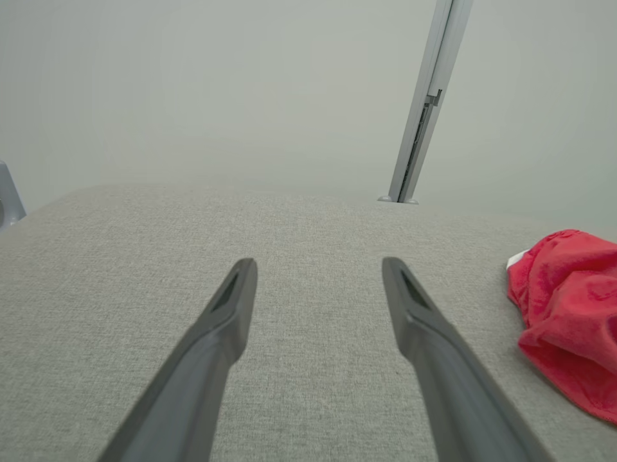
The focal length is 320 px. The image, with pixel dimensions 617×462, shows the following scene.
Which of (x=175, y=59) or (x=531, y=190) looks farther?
(x=531, y=190)

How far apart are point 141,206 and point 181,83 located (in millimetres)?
435

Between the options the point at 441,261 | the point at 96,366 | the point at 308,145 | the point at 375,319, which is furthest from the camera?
the point at 308,145

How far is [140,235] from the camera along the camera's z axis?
0.326 metres

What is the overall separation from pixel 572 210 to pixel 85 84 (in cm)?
127.7

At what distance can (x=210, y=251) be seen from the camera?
0.307 meters

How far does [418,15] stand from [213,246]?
0.641 m

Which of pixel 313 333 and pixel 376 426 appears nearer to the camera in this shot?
pixel 376 426

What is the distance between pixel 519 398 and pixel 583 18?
839mm

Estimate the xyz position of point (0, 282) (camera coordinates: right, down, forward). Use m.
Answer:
(-0.250, 0.042, 0.257)

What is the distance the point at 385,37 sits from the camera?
0.655 metres

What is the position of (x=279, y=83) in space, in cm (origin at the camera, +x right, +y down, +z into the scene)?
(-6.3, -32.3, 70.3)

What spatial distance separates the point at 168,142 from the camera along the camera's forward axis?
0.773 meters

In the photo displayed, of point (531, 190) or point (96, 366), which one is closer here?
point (96, 366)

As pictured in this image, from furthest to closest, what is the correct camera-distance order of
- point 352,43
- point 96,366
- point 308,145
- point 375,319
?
point 308,145
point 352,43
point 375,319
point 96,366

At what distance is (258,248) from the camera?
1.032 feet

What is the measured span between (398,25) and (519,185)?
0.514 m

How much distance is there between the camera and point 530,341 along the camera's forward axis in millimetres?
202

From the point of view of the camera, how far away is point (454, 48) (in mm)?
663

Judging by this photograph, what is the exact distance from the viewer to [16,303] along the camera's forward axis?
0.237m

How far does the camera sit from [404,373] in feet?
0.662

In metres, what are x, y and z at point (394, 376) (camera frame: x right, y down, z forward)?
(0.057, 0.096, 0.200)

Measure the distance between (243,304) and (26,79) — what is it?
0.921 m
